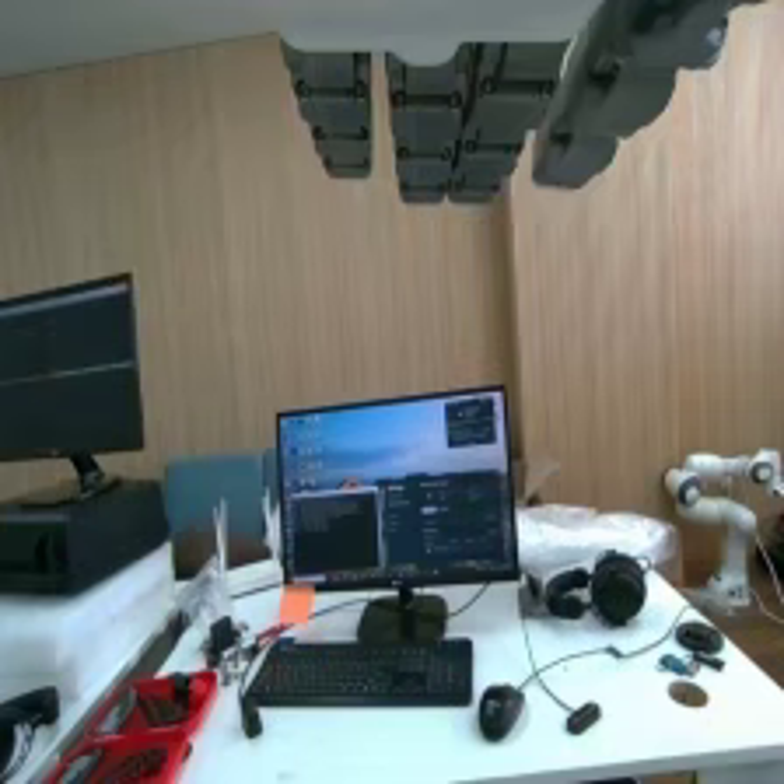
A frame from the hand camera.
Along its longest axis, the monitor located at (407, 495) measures 53.1 centimetres.
